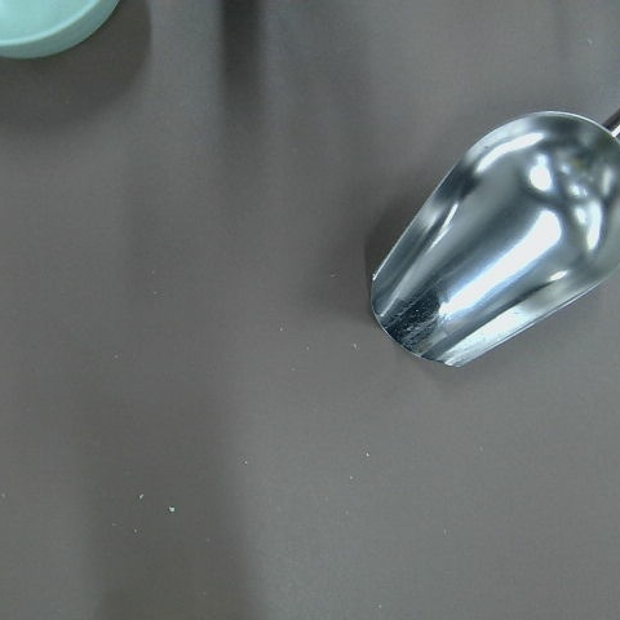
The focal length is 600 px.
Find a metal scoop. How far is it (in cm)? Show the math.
Pixel: (532, 220)
Opposite edges: (483, 138), (578, 298)
Size in the image = sqrt((578 - 483)^2 + (298 - 138)^2) = 186 px
Real size ≈ 9.8 cm
Distance from the camera = focal length * real size / size in the image = 600 * 9.8 / 186 = 31.6 cm
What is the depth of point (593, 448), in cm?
33.9
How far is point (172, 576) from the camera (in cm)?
34.6
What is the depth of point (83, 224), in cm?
35.6
